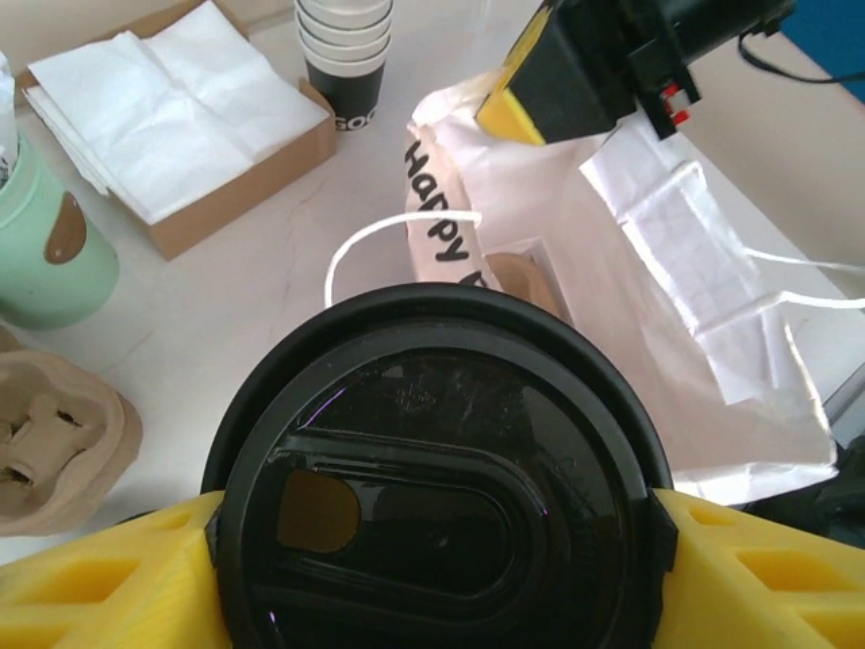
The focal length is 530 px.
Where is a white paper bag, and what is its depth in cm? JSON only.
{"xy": [619, 192], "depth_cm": 28.4}
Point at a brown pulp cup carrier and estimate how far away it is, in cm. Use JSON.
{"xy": [70, 433], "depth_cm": 37.4}
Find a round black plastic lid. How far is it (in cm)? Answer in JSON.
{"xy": [464, 467], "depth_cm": 8.9}
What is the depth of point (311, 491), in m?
0.087
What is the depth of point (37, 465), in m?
0.364
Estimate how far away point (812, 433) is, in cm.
22.9
